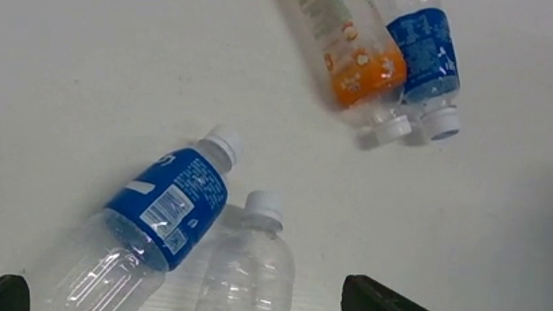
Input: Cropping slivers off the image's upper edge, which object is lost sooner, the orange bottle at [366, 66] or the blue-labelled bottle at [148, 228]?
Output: The orange bottle.
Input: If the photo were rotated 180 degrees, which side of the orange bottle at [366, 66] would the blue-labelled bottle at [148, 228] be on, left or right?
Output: Right.
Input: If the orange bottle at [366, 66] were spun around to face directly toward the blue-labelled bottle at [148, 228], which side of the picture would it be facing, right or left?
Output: Left.
